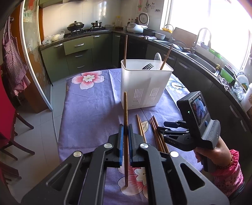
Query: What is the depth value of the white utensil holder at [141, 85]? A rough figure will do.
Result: 255 millimeters
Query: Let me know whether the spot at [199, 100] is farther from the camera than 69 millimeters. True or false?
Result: true
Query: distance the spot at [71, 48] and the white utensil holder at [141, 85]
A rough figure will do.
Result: 1445 millimeters
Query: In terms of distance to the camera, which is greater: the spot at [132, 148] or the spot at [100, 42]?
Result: the spot at [100, 42]
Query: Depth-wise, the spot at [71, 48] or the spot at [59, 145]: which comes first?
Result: the spot at [59, 145]
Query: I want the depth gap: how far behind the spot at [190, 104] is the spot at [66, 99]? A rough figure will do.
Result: 202 millimeters
